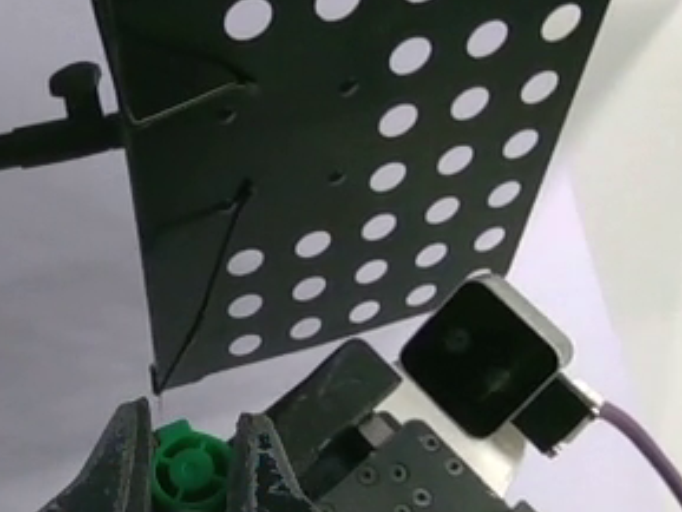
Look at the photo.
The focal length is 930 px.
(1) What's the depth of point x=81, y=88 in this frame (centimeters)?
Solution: 45.7 cm.
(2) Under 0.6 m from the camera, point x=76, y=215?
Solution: No.
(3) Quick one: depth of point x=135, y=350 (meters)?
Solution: 0.759 m.
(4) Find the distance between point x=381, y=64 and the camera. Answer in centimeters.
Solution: 46.9 cm.
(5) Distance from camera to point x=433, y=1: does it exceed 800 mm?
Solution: No.
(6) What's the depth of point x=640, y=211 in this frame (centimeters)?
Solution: 93.6 cm.
